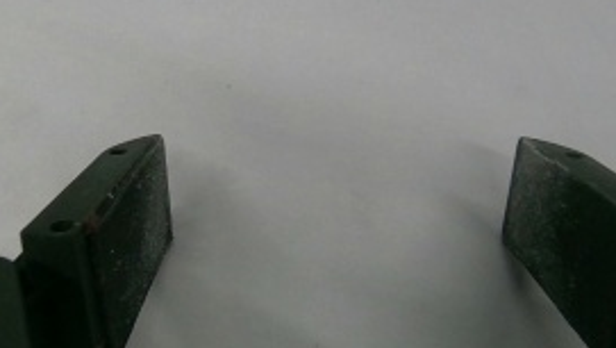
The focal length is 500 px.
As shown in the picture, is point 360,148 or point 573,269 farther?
point 360,148

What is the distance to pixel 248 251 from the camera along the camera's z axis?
4.12 inches

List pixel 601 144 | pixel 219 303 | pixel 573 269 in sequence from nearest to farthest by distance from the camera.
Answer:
pixel 573 269
pixel 219 303
pixel 601 144

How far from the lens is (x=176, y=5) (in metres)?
0.13

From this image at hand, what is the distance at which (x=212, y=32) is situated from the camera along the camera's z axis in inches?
5.02

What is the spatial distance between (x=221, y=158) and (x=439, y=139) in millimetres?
52

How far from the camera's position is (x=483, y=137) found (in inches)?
4.69

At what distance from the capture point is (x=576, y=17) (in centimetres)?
13.7

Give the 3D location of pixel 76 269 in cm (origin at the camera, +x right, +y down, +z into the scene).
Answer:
(-2.9, 1.2, 6.1)

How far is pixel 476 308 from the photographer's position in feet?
0.34

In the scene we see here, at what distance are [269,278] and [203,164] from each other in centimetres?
3.0

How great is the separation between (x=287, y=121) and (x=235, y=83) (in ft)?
0.06

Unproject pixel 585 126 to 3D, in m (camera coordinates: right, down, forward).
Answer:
(0.068, -0.012, 0.122)

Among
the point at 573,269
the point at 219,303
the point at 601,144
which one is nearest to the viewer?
the point at 573,269

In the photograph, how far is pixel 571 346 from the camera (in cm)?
10.1

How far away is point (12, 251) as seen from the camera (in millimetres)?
100

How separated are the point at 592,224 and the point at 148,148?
6.9cm

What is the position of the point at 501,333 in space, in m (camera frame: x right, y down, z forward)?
(0.039, 0.032, 0.101)

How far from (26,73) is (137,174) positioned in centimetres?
6.6

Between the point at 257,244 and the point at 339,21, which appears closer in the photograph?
the point at 257,244

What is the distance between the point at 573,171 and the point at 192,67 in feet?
0.29

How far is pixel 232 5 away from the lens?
0.432 feet

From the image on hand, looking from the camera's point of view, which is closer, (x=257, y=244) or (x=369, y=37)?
(x=257, y=244)
